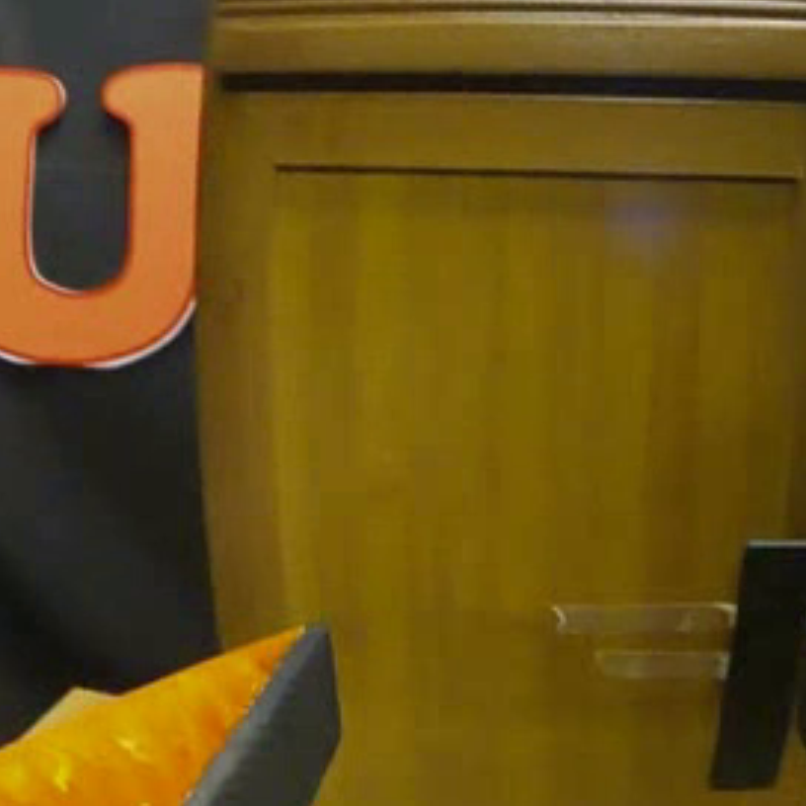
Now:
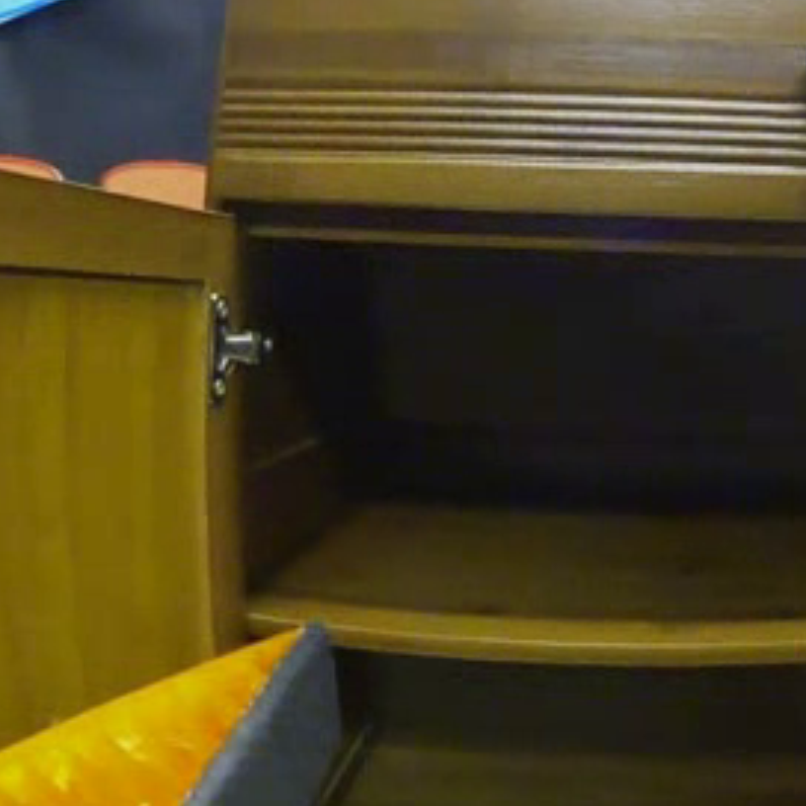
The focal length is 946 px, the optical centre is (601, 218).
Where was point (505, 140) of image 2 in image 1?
out of view
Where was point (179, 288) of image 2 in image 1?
moved
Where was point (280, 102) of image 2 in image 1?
out of view
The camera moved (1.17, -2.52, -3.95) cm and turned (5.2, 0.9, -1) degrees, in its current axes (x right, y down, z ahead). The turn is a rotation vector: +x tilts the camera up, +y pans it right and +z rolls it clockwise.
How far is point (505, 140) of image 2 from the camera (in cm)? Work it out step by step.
In image 1: out of view, so can't triangulate
Depth by eye ≈ 38.1 cm
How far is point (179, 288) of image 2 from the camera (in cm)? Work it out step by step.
In image 1: it moved, so can't triangulate
Depth by eye ≈ 34.3 cm
